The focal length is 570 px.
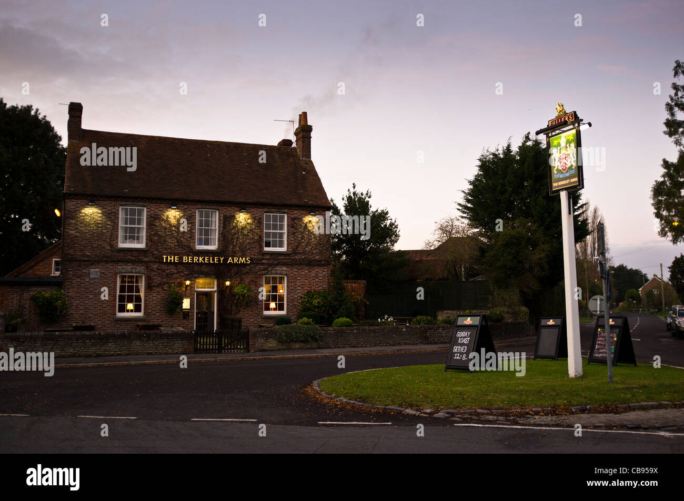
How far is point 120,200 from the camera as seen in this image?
28.2m

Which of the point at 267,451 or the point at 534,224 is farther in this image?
the point at 534,224

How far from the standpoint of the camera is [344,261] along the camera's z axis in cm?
4128

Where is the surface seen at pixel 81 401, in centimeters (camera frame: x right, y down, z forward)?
(-538, 312, 1174)

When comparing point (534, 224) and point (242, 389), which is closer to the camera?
point (242, 389)

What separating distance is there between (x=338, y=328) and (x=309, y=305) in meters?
4.57

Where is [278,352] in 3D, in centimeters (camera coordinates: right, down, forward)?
(-258, 413, 2300)

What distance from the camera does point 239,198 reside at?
98.6 ft

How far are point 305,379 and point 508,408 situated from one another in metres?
6.70

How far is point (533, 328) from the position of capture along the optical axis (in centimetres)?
3553

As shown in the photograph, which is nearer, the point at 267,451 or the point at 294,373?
the point at 267,451

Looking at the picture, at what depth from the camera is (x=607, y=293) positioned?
39.7ft

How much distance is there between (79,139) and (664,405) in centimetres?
2917

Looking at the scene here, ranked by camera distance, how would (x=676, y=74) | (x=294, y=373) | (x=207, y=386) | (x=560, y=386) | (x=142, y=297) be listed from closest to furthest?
(x=560, y=386) < (x=207, y=386) < (x=294, y=373) < (x=142, y=297) < (x=676, y=74)

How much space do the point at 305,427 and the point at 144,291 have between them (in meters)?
21.1

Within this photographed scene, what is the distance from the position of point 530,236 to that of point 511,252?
181 cm

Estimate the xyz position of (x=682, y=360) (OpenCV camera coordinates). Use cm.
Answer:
(1127, 366, 1884)

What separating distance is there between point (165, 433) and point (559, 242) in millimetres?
34140

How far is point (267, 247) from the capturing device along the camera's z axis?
30516mm

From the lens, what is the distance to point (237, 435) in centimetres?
843

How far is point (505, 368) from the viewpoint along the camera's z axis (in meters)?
15.0

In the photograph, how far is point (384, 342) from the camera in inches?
1039
